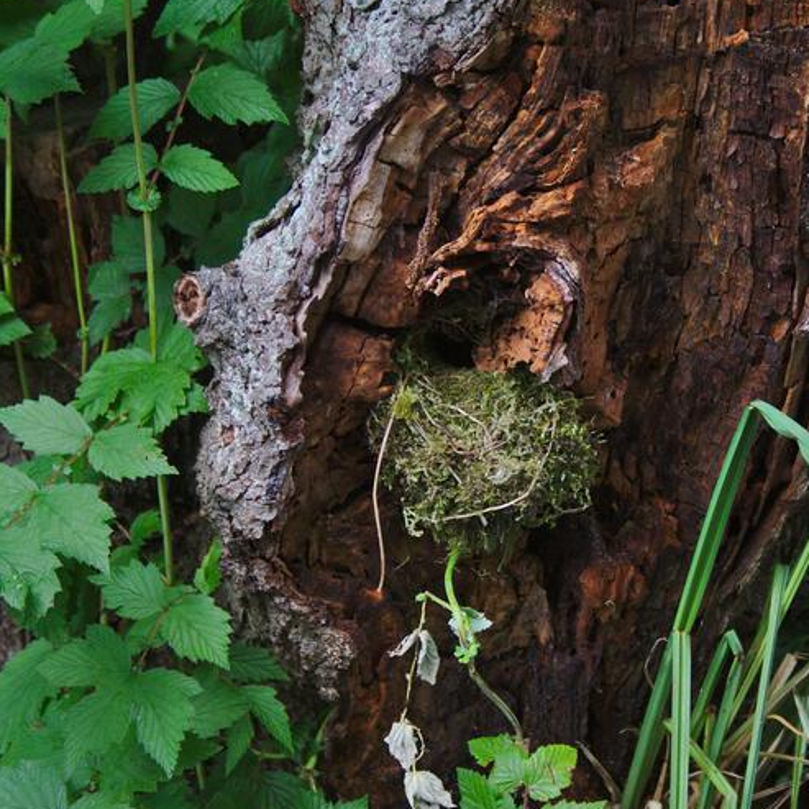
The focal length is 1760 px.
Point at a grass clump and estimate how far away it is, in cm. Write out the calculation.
Pixel: (483, 453)
Edges: (370, 429), (594, 478)
Span in pixels = √((594 - 370)² + (478 - 429)²) = 229 px
Actual span ≈ 11.0 cm
Depth = focal length · actual span / span in pixels = 1760 · 11.0 / 229 = 84.5 cm
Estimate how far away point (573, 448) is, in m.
0.852
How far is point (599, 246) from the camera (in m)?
0.832
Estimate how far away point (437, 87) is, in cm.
79.3
